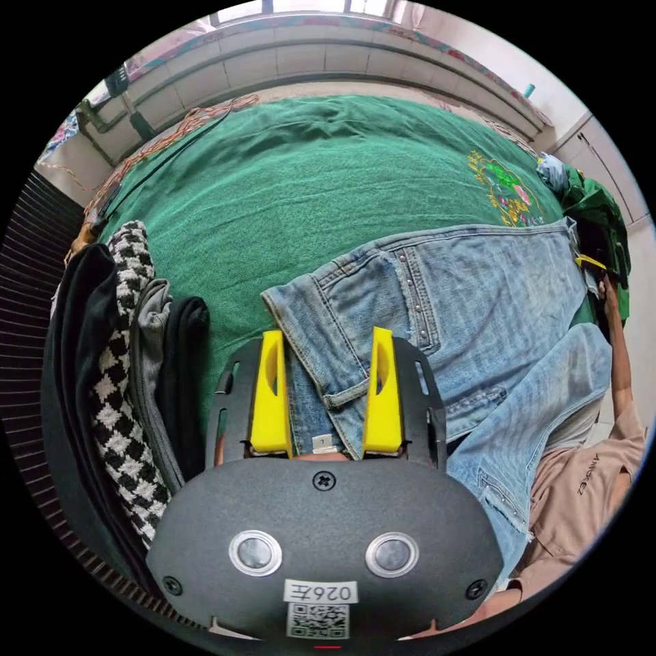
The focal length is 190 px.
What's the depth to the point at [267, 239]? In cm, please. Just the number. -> 26.4
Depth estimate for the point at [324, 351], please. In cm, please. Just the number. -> 24.4
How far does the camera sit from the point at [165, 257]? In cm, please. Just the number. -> 25.3
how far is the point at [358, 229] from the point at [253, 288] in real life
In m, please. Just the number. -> 0.179
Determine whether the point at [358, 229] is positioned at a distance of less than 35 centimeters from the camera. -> yes
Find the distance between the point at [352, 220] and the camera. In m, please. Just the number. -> 0.270
